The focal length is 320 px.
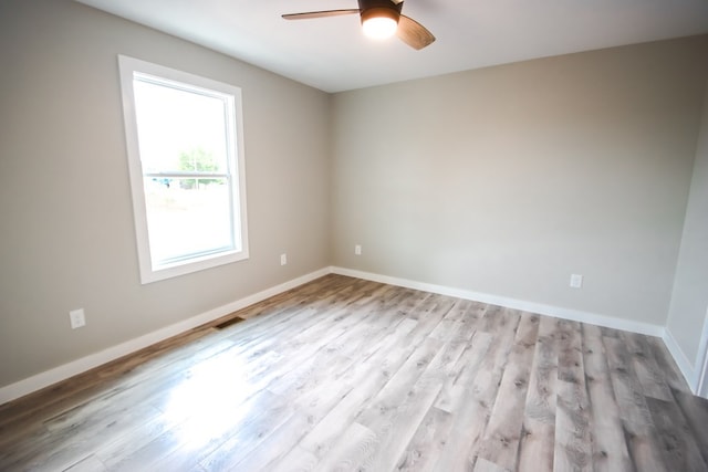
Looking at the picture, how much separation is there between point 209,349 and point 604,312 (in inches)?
139

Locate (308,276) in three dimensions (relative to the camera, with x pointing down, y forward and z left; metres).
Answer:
(0.55, 4.24, 0.62)

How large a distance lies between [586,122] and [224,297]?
3.78m

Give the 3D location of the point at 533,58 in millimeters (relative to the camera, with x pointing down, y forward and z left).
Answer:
(-1666, 2961, -1682)

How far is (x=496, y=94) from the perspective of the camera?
3209 mm

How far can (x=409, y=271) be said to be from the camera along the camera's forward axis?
4.01m

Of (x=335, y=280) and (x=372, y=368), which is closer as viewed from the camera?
(x=372, y=368)

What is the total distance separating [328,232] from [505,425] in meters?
3.24

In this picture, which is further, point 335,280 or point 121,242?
point 335,280

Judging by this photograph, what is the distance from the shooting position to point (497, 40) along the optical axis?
2561 millimetres

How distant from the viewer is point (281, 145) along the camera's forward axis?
3.62 meters

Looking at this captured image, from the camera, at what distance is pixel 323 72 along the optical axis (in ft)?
11.1

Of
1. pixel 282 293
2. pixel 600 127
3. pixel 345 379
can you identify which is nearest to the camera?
pixel 345 379

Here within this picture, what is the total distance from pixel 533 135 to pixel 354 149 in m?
2.09

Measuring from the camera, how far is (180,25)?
2.36 meters

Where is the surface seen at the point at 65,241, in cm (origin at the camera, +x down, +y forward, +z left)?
(4, 209, 191)

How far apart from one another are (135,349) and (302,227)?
85.0 inches

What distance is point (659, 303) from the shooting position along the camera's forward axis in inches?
108

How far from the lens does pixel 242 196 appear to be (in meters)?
3.23

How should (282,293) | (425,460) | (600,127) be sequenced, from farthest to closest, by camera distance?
(282,293) → (600,127) → (425,460)

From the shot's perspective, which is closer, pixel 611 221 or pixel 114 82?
pixel 114 82

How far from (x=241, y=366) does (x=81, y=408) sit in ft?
3.00

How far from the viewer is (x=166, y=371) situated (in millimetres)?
2244
